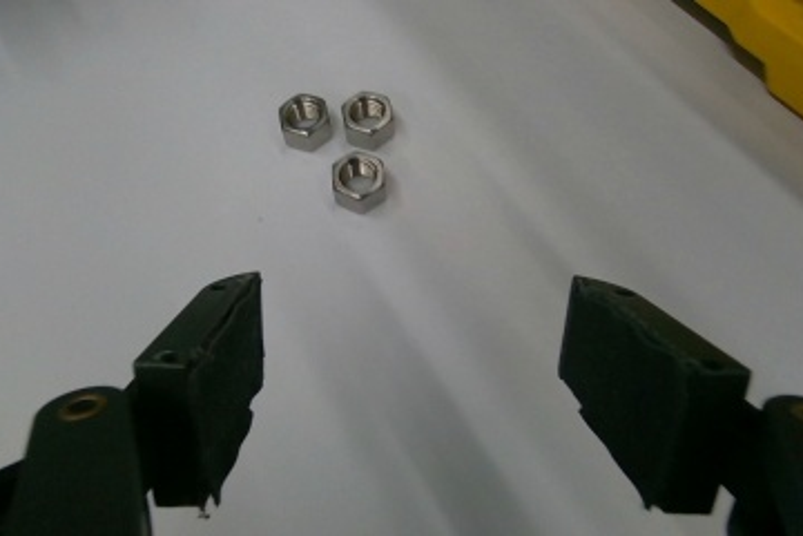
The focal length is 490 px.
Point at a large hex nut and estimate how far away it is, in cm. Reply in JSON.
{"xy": [358, 168], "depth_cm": 20.3}
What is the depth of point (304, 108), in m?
0.212
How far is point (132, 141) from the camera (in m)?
0.223
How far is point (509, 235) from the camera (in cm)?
18.9
